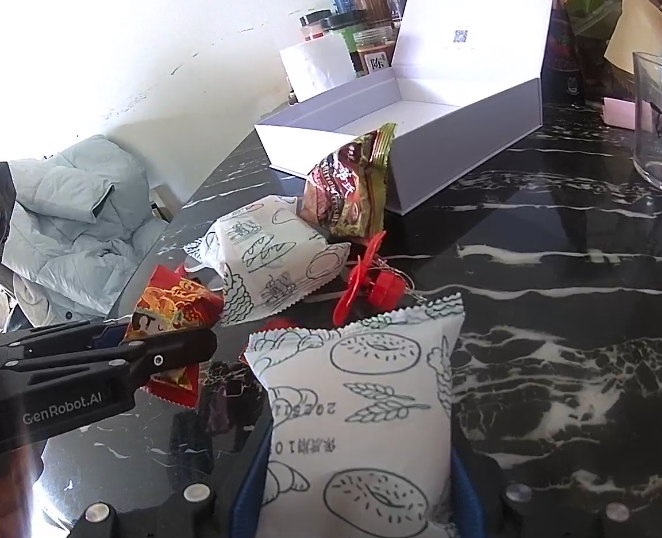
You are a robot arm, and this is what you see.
For this image, determine the depth of the point at <372, 532>.
A: 73 mm B: 110 mm
A
For this image, determine the depth of the point at <250, 269>.
A: 24 mm B: 96 mm C: 48 mm D: 194 mm
D
For this image, determine the depth of the point at <428, 526>.
A: 41 mm B: 122 mm C: 71 mm
C
For this image, determine the depth of the point at <415, 380>.
A: 97 mm B: 142 mm
A
For this image, determine the depth of the point at <518, 108>.
A: 77 mm B: 184 mm C: 119 mm D: 283 mm
D
For this image, determine the depth of the point at <368, 292>.
A: 385 mm B: 190 mm
B
How far back from the lens is the point at <312, 53>?
A: 189 mm B: 403 mm
B
Not the pixel distance, the real one: how far is the point at <372, 532> from the point at <250, 269>?
A: 149 mm B: 92 mm
A
